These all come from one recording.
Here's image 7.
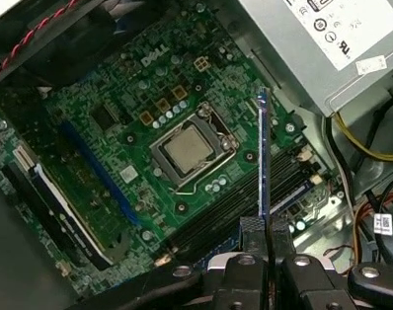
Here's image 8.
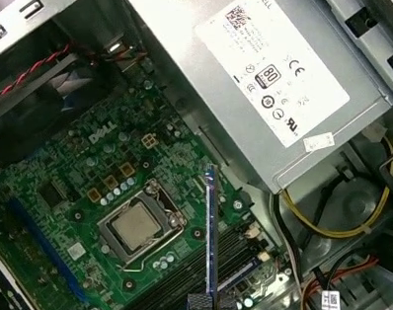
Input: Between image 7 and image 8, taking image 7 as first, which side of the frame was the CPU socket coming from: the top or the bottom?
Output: the top
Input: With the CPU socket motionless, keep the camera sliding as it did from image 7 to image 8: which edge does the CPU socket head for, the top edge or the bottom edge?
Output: the bottom edge
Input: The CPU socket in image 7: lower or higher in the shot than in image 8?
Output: higher
